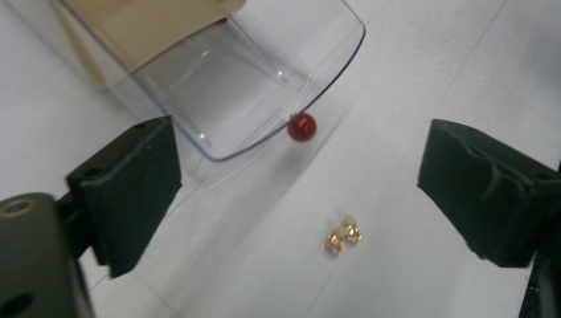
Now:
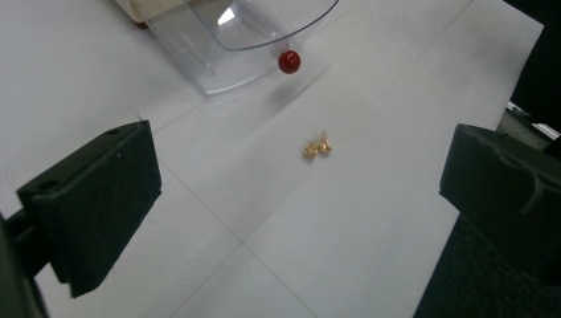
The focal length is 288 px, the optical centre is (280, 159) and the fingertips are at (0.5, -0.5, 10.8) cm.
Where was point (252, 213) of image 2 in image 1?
out of view
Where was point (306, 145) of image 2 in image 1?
[329, 232]
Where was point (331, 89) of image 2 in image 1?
[355, 141]
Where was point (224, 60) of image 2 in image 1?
[221, 121]
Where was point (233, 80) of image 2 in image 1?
[233, 148]
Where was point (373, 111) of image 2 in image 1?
[408, 167]
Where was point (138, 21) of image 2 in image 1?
[102, 85]
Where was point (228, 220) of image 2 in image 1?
out of view
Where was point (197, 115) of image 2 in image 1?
[190, 209]
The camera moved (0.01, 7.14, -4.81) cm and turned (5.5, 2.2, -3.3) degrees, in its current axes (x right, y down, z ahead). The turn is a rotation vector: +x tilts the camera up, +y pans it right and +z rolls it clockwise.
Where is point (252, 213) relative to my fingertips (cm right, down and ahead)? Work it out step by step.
Match in image 1: out of view, so can't triangulate
Depth ≈ 18.0 cm
Right of the camera = (x - centre x) · depth / focal length = (252 - 280) · 18.0 / 288 = -1.8 cm
Down from the camera = (y - centre y) · depth / focal length = (213 - 159) · 18.0 / 288 = 3.4 cm
From the fingertips = (right, down, depth) - fingertips = (-1.8, 3.4, 18.0) - (0.5, -0.5, 10.8) = (-2.3, 3.9, 7.2) cm
Would the fingertips close on that exact spot? no
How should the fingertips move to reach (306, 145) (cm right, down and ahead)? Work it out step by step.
Match in image 1: (329, 232)
Lens distortion: small
With the camera's turn undone = (329, 232) rotated by (-5.5, -2.2, 3.3) degrees = (314, 264)
Parallax in y = 264 - 145 = 119 px
Pixels from centre = 264 - 159 = 105 px
Depth = (focal length · move down - pixels from centre · move ahead) / parallax = (288 · 7.14 - 105 · (-4.81)) / 119 = (2056.32 - (-505.05)) / 119 = 2561.37 / 119 = 21.5 cm
Right of the camera = (x - centre x) · depth / focal length = (306 - 280) · 21.5 / 288 = 1.9 cm
Down from the camera = (y - centre y) · depth / focal length = (145 - 159) · 21.5 / 288 = -1.0 cm
From the fingertips = (right, down, depth) - fingertips = (1.9, -1.0, 21.5) - (0.5, -0.5, 10.8) = (1.4, -0.5, 10.7) cm
Would the fingertips close on that exact spot? no
